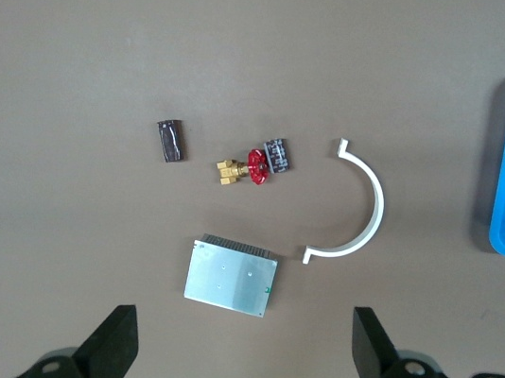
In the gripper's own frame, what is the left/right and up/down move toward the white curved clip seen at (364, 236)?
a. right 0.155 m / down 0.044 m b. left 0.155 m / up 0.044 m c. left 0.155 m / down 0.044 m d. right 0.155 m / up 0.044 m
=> a.
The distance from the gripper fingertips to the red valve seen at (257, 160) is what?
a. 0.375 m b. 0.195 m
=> a.
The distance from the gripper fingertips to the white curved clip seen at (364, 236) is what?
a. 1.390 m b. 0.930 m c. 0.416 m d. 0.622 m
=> c.
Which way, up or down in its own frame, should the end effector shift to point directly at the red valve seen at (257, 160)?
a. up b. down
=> a.
